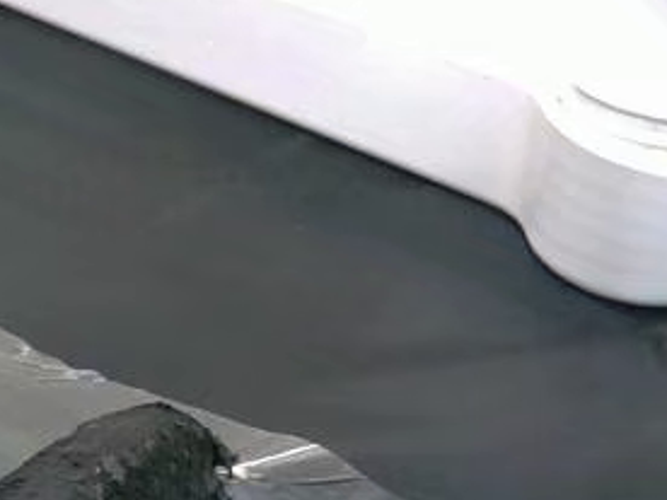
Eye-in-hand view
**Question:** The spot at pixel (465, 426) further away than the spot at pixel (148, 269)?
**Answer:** No.

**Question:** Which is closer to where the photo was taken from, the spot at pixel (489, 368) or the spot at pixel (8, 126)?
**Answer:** spot at pixel (489, 368)

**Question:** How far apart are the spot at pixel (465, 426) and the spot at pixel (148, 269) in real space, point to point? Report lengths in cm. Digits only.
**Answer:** 8.6

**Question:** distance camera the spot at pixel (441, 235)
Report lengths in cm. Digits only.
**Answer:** 27.0

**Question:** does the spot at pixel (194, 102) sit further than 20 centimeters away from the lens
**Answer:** Yes.

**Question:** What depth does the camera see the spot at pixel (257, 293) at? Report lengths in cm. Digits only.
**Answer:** 24.0

